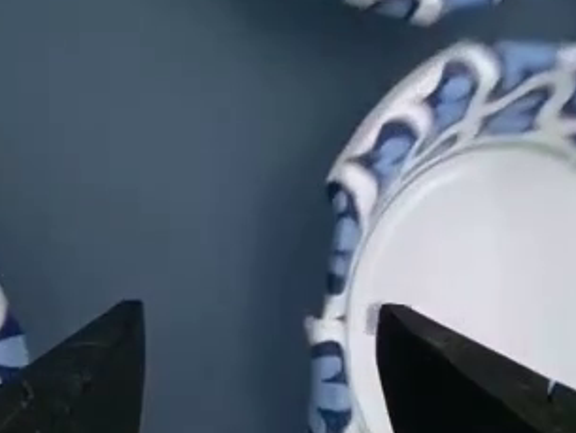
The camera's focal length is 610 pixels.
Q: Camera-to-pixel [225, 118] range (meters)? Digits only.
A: 0.195
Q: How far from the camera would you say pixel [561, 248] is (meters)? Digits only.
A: 0.237
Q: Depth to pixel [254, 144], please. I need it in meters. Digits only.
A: 0.198
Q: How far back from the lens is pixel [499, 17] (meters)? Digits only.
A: 0.241
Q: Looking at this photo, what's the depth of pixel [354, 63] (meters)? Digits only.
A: 0.215
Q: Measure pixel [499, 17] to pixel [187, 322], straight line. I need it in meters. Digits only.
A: 0.163
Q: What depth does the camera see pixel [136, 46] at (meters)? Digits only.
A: 0.186
